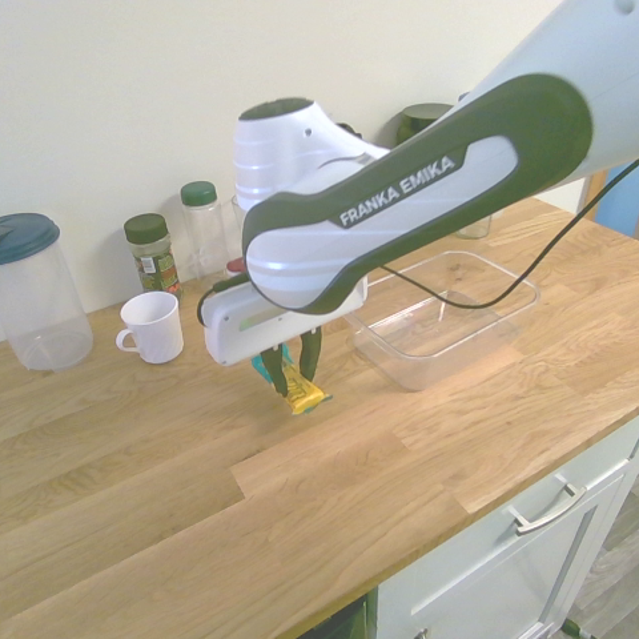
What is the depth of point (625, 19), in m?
0.252
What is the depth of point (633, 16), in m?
0.250
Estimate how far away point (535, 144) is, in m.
0.269
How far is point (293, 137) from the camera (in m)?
0.437
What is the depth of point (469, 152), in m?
0.286
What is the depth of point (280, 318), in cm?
56.9
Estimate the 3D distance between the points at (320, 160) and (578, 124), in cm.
22.5
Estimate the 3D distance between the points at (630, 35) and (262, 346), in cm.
41.8
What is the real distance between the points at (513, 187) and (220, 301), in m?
0.321
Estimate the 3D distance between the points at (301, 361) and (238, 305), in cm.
16.1
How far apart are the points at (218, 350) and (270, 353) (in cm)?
7.5
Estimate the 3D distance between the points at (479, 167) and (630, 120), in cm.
7.4
